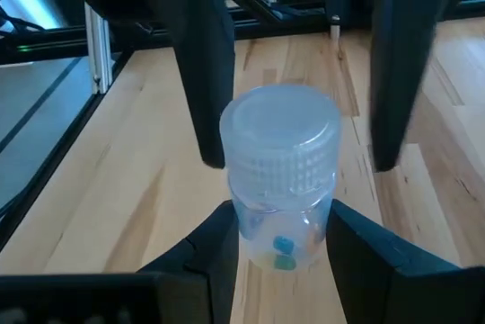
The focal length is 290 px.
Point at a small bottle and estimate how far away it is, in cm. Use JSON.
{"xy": [280, 121], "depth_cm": 8.1}
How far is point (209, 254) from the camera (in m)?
0.066
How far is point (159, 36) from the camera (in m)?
0.444
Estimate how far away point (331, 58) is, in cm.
37.2
